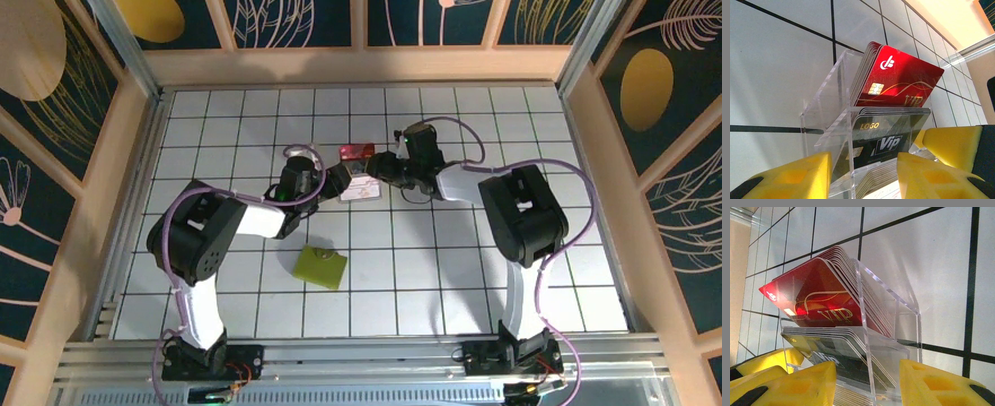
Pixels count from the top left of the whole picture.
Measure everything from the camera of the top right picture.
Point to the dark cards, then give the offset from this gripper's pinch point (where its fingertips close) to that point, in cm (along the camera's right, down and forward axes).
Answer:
(891, 139), offset (2.1, -0.5, 3.0)

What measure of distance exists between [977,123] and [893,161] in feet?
1.527

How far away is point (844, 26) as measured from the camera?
0.202 m

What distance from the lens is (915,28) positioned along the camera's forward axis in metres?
0.368

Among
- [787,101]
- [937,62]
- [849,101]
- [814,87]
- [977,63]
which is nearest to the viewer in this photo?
[849,101]

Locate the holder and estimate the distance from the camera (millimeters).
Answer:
[823,109], 138 millimeters

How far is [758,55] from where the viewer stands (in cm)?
12.2

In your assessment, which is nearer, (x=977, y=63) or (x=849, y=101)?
(x=849, y=101)

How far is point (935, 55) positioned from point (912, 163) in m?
0.386

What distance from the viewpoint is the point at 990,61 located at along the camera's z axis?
23.97 inches

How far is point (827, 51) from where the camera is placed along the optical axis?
6.70 inches

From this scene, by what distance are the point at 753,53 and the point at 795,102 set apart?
47mm

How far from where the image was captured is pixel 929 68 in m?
0.128

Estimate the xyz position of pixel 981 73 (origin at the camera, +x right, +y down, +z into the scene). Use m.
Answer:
(0.462, -0.105, 0.623)

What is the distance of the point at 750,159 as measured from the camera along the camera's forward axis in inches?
3.92

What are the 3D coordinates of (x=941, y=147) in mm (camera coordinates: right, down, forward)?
(61, 36, 125)

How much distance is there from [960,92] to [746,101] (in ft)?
1.601

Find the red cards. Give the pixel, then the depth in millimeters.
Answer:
(900,82), 116 millimeters

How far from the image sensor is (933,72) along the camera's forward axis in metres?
0.135

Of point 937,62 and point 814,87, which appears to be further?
point 937,62
